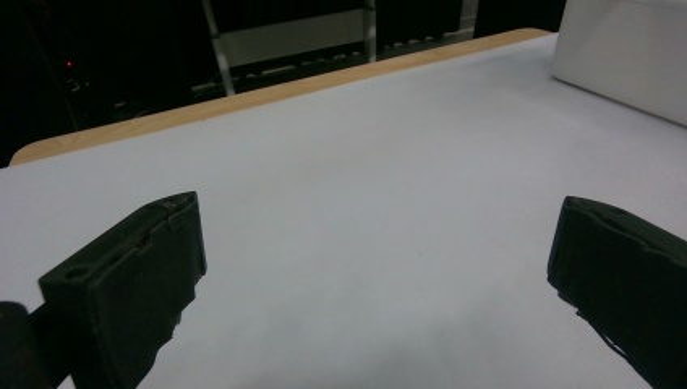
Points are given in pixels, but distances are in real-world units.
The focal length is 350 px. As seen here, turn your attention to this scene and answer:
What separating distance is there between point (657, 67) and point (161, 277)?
42.2 cm

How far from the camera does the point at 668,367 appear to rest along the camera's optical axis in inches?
2.50

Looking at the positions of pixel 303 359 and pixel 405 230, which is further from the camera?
pixel 405 230

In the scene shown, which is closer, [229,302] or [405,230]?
[229,302]

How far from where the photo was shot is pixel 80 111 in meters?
1.254

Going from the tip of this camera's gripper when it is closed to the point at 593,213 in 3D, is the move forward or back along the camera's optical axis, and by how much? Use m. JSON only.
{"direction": "back", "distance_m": 0.037}

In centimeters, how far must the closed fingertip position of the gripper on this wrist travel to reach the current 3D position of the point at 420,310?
9.8

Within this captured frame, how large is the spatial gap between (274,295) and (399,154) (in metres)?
0.165

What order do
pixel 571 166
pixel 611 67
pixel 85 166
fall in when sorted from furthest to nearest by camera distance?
pixel 611 67 > pixel 85 166 > pixel 571 166

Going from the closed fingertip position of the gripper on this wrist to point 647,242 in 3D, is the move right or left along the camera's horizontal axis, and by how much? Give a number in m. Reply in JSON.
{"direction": "right", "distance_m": 0.048}

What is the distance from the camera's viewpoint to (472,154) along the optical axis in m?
0.299

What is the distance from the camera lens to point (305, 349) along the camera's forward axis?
0.175m

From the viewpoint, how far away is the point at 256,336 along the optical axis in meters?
0.182

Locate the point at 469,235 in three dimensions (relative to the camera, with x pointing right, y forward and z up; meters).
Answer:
(0.082, 0.229, -0.026)

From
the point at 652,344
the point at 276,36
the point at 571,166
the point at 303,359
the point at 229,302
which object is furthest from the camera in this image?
the point at 276,36

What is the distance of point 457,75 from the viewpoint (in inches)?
17.15

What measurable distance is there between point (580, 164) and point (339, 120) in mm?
217

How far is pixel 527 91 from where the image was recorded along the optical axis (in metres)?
0.390

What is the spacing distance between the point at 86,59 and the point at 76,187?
1767 millimetres

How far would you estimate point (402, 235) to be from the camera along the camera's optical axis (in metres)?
0.232

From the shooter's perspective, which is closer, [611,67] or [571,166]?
[571,166]

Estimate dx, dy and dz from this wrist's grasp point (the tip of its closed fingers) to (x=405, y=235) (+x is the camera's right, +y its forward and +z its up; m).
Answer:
(0.031, 0.118, -0.019)

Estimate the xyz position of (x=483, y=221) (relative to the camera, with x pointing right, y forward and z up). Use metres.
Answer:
(0.095, 0.238, -0.018)

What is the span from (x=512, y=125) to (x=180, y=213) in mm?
331

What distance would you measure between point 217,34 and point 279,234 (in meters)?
1.539

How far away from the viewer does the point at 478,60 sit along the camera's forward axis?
0.472m

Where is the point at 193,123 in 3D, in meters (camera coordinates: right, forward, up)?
(-0.159, 0.371, 0.075)
